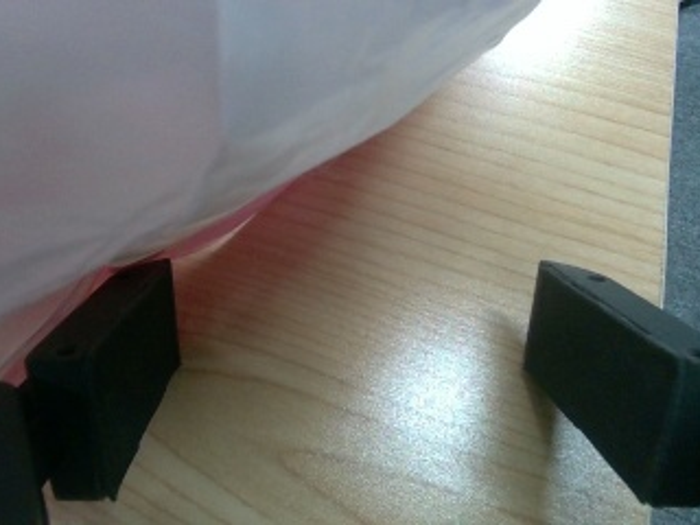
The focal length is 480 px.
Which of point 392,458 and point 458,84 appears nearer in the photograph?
point 392,458

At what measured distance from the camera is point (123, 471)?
0.067 meters

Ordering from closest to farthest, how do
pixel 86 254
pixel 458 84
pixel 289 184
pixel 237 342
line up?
1. pixel 86 254
2. pixel 237 342
3. pixel 289 184
4. pixel 458 84

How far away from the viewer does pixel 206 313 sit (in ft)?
0.350

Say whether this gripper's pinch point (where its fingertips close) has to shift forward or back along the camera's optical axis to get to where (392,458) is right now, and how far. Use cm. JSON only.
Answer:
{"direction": "back", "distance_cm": 1.9}

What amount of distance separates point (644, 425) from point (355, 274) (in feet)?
0.208

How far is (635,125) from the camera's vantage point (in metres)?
0.142

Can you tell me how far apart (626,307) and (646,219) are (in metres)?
0.065

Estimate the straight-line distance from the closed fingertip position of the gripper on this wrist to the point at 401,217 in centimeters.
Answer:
2.4

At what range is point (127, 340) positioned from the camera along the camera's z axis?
0.229 ft

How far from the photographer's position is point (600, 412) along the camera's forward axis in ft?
0.241

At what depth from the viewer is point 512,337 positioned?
108 millimetres

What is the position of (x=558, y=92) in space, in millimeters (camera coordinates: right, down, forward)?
(62, -51, 148)

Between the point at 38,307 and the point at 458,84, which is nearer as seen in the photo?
the point at 38,307

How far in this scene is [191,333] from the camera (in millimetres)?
104

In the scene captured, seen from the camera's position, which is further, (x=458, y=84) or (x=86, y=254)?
(x=458, y=84)

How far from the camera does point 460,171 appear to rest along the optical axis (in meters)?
0.131

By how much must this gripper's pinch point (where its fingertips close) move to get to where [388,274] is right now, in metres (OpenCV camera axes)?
(0.010, -0.004, 0.001)

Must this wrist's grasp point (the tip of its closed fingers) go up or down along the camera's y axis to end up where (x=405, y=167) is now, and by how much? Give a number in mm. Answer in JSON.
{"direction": "up", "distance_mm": 32}

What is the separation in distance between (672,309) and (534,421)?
35.21 inches

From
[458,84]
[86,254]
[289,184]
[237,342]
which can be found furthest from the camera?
[458,84]

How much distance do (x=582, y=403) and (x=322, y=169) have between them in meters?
0.083

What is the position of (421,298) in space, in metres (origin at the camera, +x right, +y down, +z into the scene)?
(0.016, 0.008, 0.111)

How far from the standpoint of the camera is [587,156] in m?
0.136

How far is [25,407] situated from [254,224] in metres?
0.070

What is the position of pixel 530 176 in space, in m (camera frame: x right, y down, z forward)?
(0.048, -0.023, 0.131)

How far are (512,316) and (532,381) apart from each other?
1.5 cm
